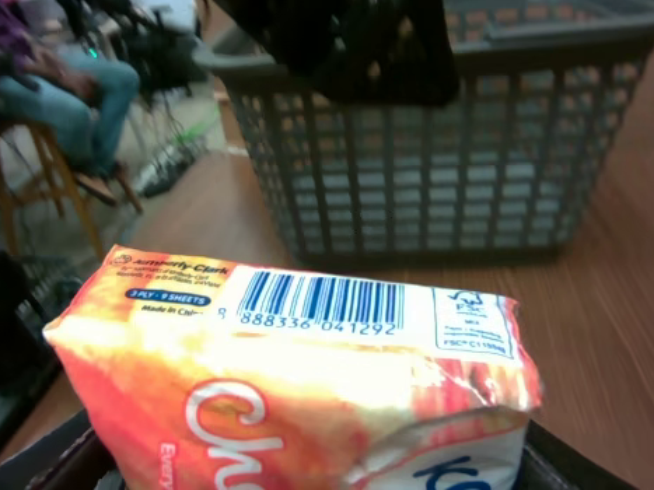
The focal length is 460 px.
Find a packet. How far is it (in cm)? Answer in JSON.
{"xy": [270, 378], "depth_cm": 6.1}
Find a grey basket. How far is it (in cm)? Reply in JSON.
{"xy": [464, 177], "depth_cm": 45.4}
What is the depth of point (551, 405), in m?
0.401
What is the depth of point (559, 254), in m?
0.549
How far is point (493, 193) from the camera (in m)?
0.463
